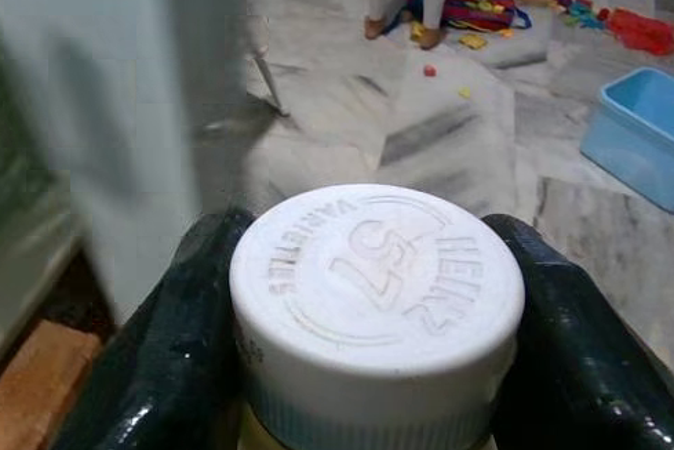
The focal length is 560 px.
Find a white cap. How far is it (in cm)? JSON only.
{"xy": [378, 297], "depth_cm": 6.5}
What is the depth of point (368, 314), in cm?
6.3
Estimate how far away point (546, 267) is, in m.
0.071
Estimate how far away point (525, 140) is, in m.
1.352
